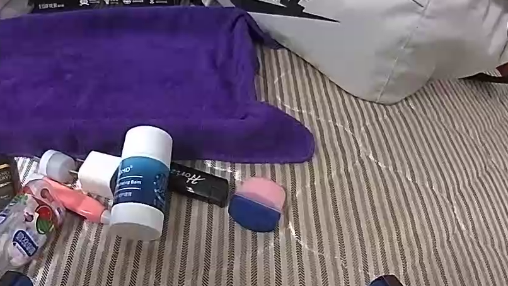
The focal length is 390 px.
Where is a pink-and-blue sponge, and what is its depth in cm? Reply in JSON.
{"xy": [256, 206], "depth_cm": 26.4}
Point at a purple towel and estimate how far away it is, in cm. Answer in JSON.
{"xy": [98, 81], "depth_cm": 38.5}
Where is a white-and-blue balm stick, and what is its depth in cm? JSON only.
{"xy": [141, 184], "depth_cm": 25.2}
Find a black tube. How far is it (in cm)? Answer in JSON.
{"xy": [200, 182], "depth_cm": 28.8}
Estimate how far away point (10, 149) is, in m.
0.311
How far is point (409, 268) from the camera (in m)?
0.244
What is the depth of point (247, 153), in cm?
30.5
